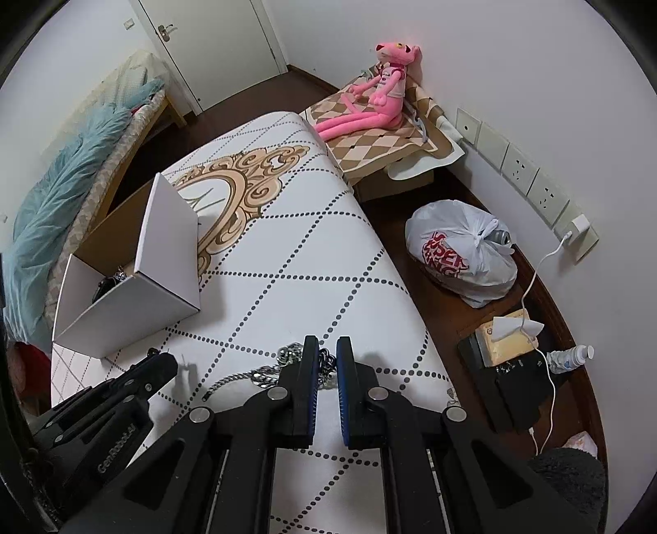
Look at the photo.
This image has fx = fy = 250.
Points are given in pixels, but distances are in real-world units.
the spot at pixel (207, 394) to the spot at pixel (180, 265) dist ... 0.10m.
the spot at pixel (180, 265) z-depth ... 0.18m.
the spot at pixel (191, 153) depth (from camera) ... 0.34m.
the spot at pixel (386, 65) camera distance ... 0.51m.
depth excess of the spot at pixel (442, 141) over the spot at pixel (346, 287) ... 0.36m.
